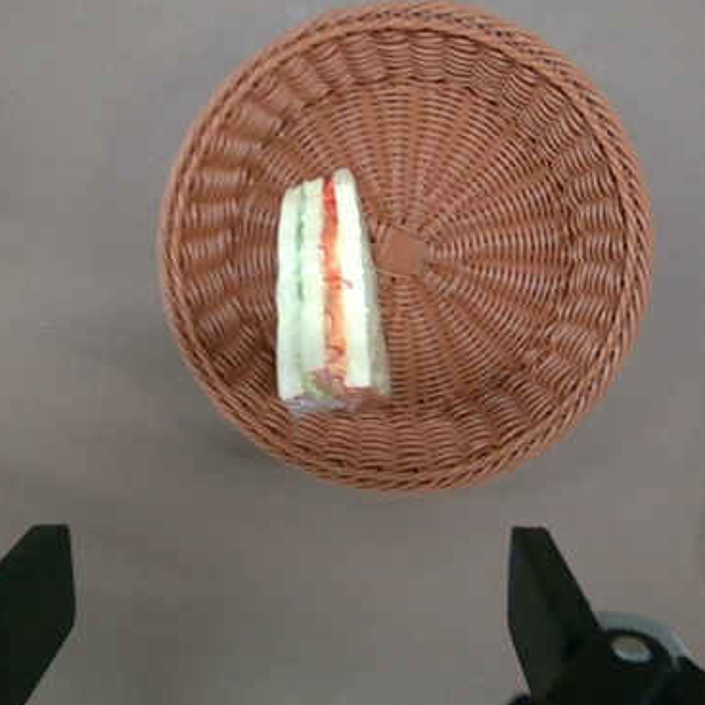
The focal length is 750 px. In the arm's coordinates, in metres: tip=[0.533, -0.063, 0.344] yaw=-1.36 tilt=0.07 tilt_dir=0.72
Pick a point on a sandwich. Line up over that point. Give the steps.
Sandwich: pixel (330, 317)
Spot straight below the gripper: (340, 352)
Error right in the image ≈ -0.005 m
Error up in the image ≈ 0.018 m
Image right, in the arm's axes = (cos(yaw), sin(yaw)) = (cos(-1.36), sin(-1.36)) = (0.209, -0.978)
Image up, in the arm's axes = (-sin(yaw), cos(yaw)) = (0.978, 0.209)
Move = error right × image right + error up × image up = -0.005 × (0.209, -0.978) + 0.018 × (0.978, 0.209) = (0.017, 0.009) m
Target = tip + move = (0.533, -0.063) + (0.017, 0.009) = (0.550, -0.054) m
Distance to move = √(0.017² + 0.009²) = 0.019 m
Lined up already (within 0.02 m)? 0.019 < 0.02, so yes
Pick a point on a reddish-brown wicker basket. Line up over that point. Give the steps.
Reddish-brown wicker basket: pixel (500, 213)
Spot straight below the gripper: (340, 352)
Error right in the image ≈ 0.099 m
Error up in the image ≈ 0.071 m
Image right, in the arm's axes = (cos(yaw), sin(yaw)) = (cos(-1.36), sin(-1.36)) = (0.209, -0.978)
Image up, in the arm's axes = (-sin(yaw), cos(yaw)) = (0.978, 0.209)
Move = error right × image right + error up × image up = 0.099 × (0.209, -0.978) + 0.071 × (0.978, 0.209) = (0.090, -0.082) m
Target = tip + move = (0.533, -0.063) + (0.090, -0.082) = (0.623, -0.145) m
Distance to move = √(0.090² + (-0.082)²) = 0.122 m
Lined up already (within 0.02 m)? 0.122 ≥ 0.02, so no
